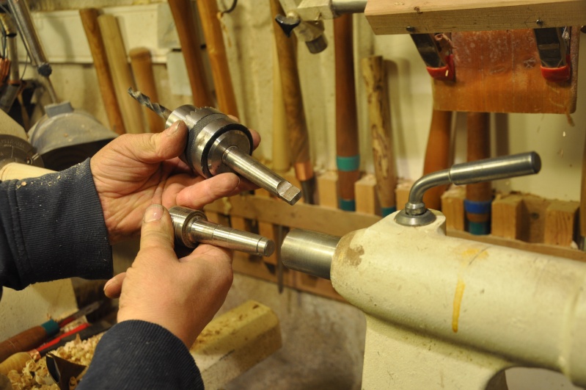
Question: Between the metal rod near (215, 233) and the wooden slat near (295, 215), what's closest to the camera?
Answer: Measured from the camera, the closer of the metal rod near (215, 233) and the wooden slat near (295, 215) is the metal rod.

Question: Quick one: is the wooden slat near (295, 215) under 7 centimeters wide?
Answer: Yes.

